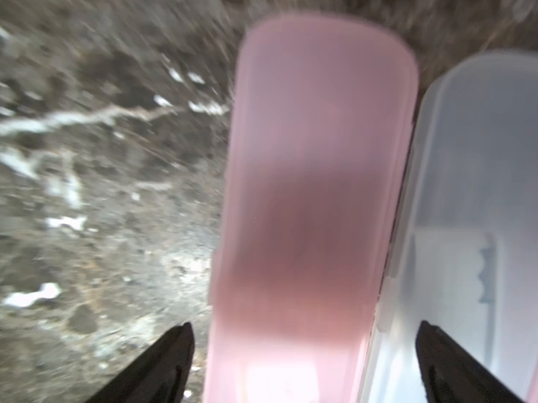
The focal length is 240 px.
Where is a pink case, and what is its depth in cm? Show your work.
Pixel: (328, 80)
Edge pixels: (224, 206), (391, 226)
Span in the image = √((391 - 224)² + (226 - 206)²) = 168 px
Real span ≈ 8.5 cm
Distance = focal length · real span / span in the image = 240 · 8.5 / 168 = 12.1 cm
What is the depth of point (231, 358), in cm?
13.5
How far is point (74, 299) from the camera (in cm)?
13.1
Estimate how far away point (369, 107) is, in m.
0.116
